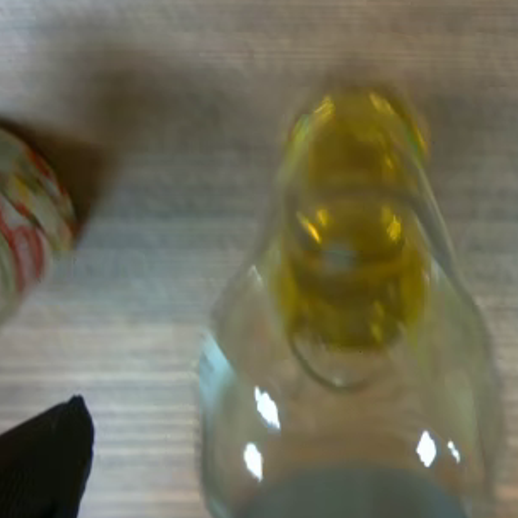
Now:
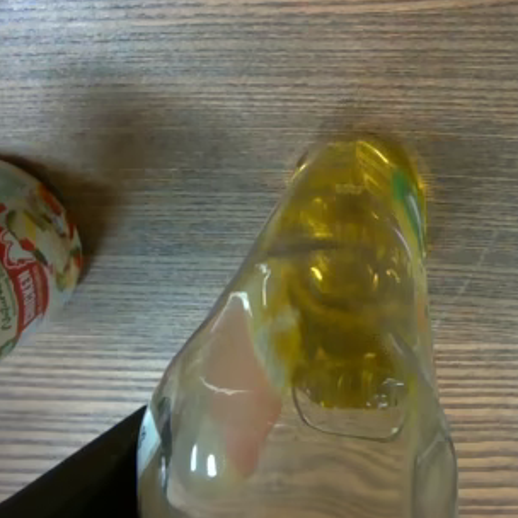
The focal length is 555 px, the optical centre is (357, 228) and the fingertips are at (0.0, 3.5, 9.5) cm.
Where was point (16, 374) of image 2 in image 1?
[5, 345]
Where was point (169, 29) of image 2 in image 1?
out of view
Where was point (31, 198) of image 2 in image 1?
[21, 161]
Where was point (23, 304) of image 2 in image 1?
[21, 271]
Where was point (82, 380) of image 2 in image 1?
[75, 350]
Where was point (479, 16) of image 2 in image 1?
out of view
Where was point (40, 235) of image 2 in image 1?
[33, 200]
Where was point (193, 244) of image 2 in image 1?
[191, 207]
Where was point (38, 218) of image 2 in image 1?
[30, 182]
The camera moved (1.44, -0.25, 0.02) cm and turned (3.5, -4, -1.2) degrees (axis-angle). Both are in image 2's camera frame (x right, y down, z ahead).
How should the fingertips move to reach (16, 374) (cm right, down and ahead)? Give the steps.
Match in image 1: (5, 345)
Lens distortion: small
With the camera's turn undone = (5, 345) rotated by (-3.5, 4, 1.2) degrees = (50, 369)
Parallax in x = 50 - 16 = 34 px
Pixels from centre = 50 - 357 = -307 px
Depth = (focal length * move right - pixels from centre * move ahead) / parallax = (555 * 1.44 - (-307) * 0.02) / 34 = (799.2 - (-6.14)) / 34 = 805.34 / 34 = 23.7 cm
Right of the camera ≈ -14.8 cm
Down from the camera ≈ 6.3 cm
From the fingertips = (right, down, depth) - fingertips = (-14.8, 6.3, 23.7) - (0.0, 3.5, 9.5) = (-14.8, 2.8, 14.2) cm
Between the fingers? no
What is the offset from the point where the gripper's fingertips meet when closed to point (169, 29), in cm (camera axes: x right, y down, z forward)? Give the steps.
Match in image 1: out of view, so can't triangulate
Depth by eye ≈ 17.6 cm
Right of the camera = (x - centre x) * depth / focal length = (169 - 357) * 17.6 / 555 = -6.0 cm
Down from the camera = (y - centre y) * depth / focal length = (29 - 228) * 17.6 / 555 = -6.3 cm
From the fingertips = (right, down, depth) - fingertips = (-6.0, -6.3, 17.6) - (0.0, 3.5, 9.5) = (-6.0, -9.8, 8.1) cm
Between the fingers? no
